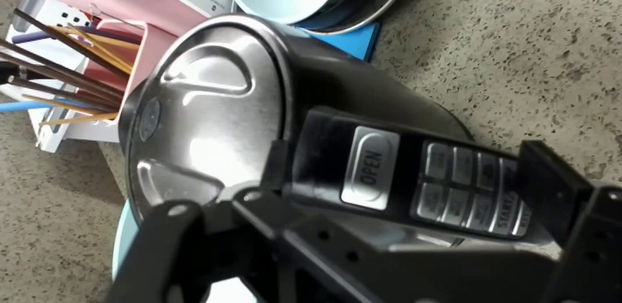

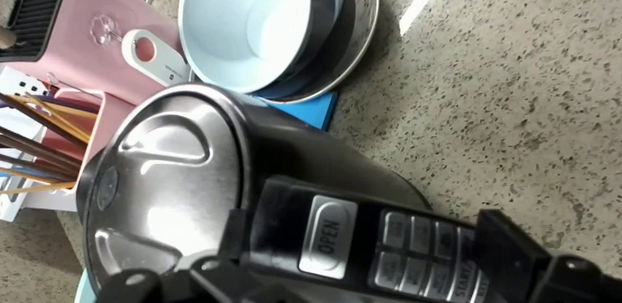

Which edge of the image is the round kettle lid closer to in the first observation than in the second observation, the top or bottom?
Top
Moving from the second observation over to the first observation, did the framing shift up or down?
Down
